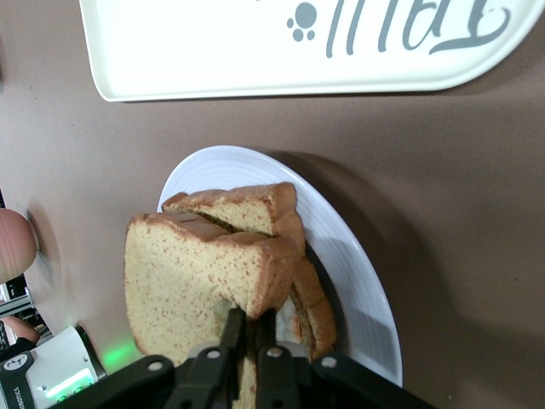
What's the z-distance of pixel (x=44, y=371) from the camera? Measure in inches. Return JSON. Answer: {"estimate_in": 24.6}
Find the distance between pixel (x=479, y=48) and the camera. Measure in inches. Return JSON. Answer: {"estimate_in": 5.0}
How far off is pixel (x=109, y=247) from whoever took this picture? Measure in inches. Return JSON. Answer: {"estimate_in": 18.9}
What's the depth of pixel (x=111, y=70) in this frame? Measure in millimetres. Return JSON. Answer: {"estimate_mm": 340}
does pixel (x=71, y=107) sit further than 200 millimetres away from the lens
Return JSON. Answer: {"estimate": true}
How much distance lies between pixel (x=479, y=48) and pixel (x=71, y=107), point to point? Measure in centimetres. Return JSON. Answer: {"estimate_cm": 49.5}
